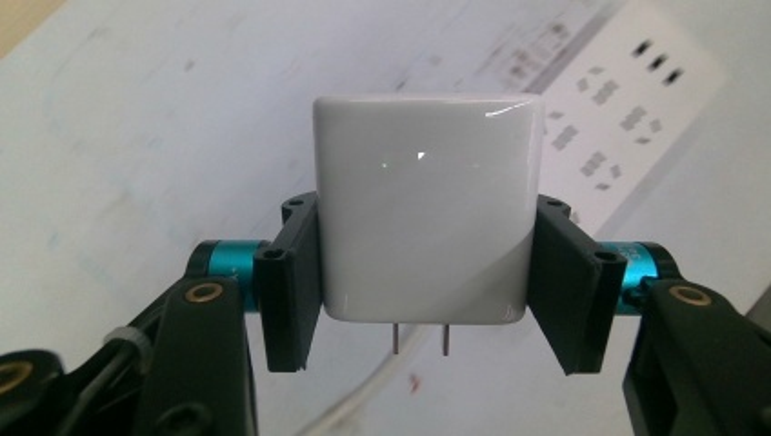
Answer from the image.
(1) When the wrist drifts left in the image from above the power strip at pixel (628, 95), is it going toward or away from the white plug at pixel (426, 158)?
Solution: toward
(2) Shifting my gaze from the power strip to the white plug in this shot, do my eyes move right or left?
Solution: left
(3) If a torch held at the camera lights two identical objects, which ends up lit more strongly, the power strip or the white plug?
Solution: the white plug
